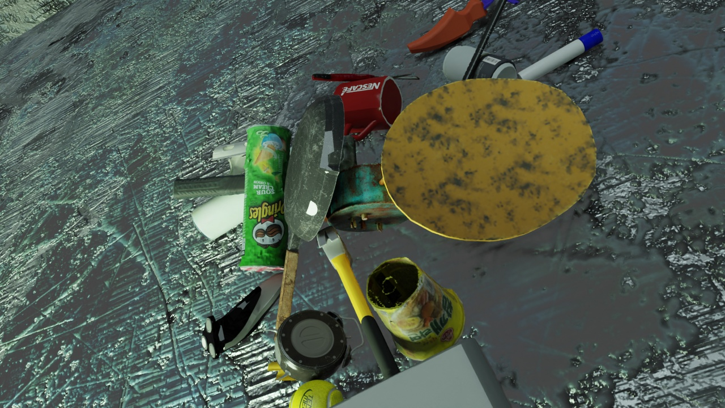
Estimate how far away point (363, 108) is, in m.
0.859
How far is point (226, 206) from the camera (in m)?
0.879
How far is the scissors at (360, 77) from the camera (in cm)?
95.9
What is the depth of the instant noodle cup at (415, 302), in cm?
61.8
